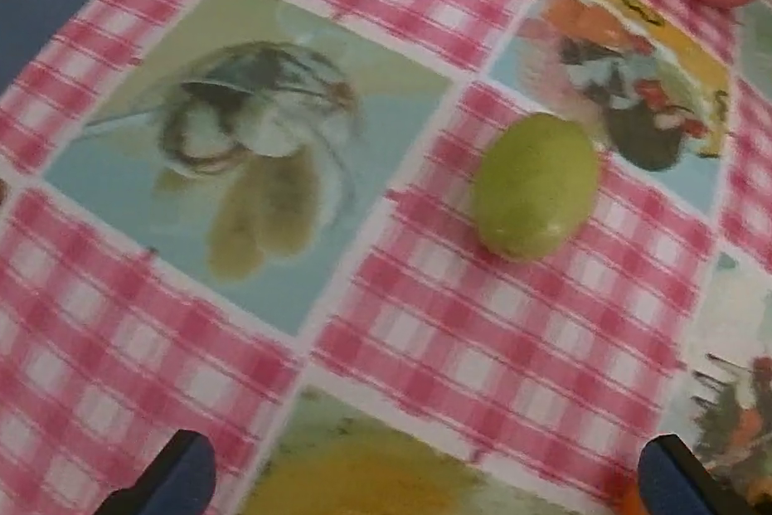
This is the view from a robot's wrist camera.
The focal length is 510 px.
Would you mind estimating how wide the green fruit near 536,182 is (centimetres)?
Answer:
3.8 centimetres
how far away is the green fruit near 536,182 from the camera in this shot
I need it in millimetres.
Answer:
145 millimetres
